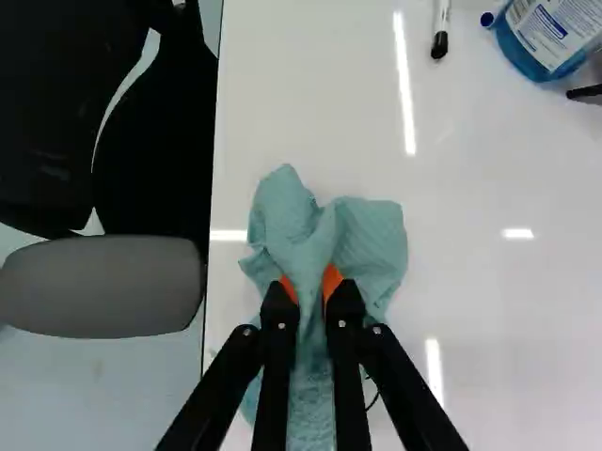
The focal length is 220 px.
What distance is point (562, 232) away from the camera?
0.757 ft

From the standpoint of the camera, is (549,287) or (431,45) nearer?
(549,287)

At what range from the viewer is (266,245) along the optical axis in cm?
17.0

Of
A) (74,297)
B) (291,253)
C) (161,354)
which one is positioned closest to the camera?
(291,253)

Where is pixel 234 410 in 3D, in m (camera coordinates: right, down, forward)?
(-0.036, 0.084, 0.106)

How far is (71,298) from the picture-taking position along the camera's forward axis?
0.204m

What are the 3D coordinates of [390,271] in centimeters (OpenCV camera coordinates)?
(6.5, 2.9, 18.1)

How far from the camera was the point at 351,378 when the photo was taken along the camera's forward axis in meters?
0.099

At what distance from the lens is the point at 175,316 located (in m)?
0.211

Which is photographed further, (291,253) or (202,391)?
(291,253)

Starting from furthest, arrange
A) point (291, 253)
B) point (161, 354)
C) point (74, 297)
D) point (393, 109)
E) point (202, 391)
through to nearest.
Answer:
point (161, 354) > point (393, 109) > point (74, 297) > point (291, 253) > point (202, 391)

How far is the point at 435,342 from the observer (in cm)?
21.2

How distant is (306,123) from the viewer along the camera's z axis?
25.2cm

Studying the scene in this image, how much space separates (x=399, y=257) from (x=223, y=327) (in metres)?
0.173

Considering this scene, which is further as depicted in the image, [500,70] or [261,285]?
[500,70]

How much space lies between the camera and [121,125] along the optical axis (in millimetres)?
480

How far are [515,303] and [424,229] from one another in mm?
112

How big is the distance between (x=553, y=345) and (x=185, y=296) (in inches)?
14.16

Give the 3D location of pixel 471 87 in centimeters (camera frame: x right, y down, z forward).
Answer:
(19.1, -17.4, 26.1)

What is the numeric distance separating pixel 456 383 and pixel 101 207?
0.628m

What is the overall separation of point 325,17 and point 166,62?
1.377 ft

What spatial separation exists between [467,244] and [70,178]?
592 mm

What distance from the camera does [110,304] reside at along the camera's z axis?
20.4cm
